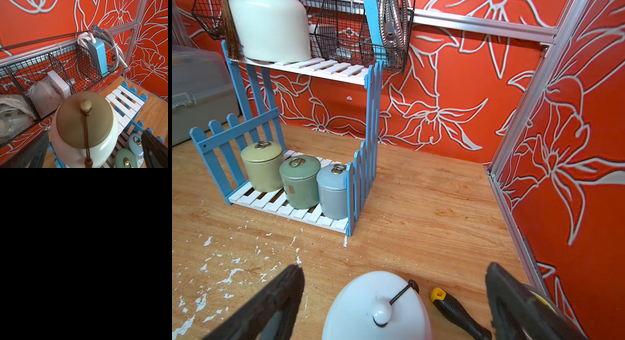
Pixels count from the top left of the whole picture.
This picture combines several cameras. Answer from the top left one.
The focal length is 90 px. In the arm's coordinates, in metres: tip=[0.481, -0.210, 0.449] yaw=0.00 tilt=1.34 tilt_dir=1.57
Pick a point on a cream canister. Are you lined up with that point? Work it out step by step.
Cream canister: pixel (82, 131)
Where the gripper would land, going straight down: (93, 154)
Error right in the picture ≈ -0.017 m
Error up in the picture ≈ 0.022 m
Picture right, in the arm's axes = (cos(yaw), sin(yaw)) = (cos(0.00), sin(0.00)) = (1.000, 0.000)
Picture up, in the arm's axes = (-sin(yaw), cos(yaw)) = (0.000, 1.000)
Move = error right · picture right + error up · picture up = -0.017 · (1.000, 0.000) + 0.022 · (0.000, 1.000) = (-0.017, 0.022) m
Goal = tip + move = (0.481, -0.210) + (-0.017, 0.022) = (0.464, -0.188) m
Length of the move = √((-0.017)² + 0.022²) = 0.028 m
Lined up (within 0.02 m)? 0.028 ≥ 0.02, so no
